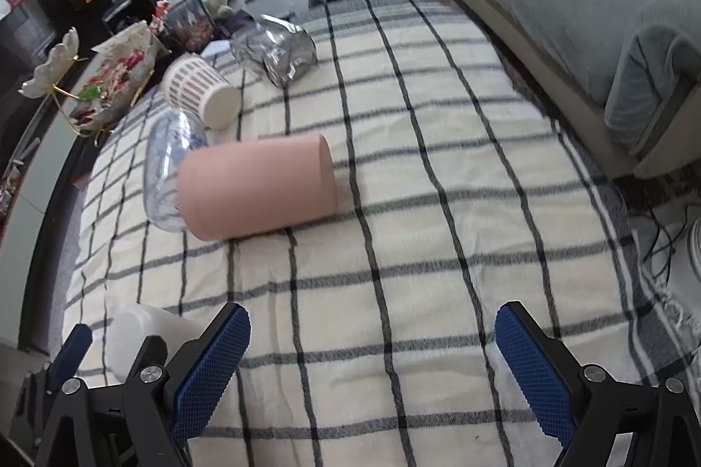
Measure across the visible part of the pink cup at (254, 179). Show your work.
True size ≈ 6.5 cm
Edge pixels: (247, 141), (264, 232)
Apparent size = √((264 - 247)² + (232 - 141)²) = 93 px
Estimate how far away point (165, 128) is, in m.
0.259
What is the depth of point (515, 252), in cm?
20.5
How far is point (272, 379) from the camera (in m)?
0.193
